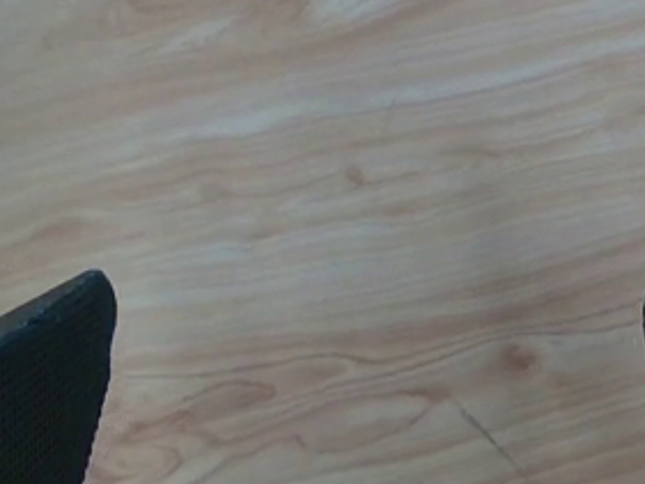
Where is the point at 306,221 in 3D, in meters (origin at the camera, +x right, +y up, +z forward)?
(-0.005, 0.007, 0.308)

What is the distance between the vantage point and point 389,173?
0.305m

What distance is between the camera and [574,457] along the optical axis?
0.264m

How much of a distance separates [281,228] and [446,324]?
6.7cm

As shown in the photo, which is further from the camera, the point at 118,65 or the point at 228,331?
the point at 118,65

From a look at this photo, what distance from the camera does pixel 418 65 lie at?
31.3 cm

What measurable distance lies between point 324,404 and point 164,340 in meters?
0.061

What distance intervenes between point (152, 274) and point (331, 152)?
0.249ft

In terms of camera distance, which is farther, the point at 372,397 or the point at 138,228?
the point at 138,228

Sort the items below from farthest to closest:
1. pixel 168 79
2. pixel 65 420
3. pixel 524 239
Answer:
pixel 168 79
pixel 524 239
pixel 65 420

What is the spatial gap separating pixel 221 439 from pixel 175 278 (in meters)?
0.058

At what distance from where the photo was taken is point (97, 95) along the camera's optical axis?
34.6cm

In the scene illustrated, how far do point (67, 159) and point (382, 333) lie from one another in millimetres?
140

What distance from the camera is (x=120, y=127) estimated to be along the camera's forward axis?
34.0cm

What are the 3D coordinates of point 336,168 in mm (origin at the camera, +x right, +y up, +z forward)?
(5, 26, 310)

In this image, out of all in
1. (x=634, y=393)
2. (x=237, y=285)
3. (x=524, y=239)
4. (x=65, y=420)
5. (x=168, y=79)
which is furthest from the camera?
(x=168, y=79)

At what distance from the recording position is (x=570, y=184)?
0.286m

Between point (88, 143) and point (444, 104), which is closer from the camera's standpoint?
point (444, 104)

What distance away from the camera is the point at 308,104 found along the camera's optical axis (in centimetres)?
32.0

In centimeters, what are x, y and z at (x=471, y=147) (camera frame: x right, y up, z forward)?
(5.1, 3.2, 29.9)

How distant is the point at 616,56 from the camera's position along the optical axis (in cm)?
29.3

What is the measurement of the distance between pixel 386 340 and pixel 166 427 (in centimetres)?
7.9

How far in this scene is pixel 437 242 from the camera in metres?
0.293
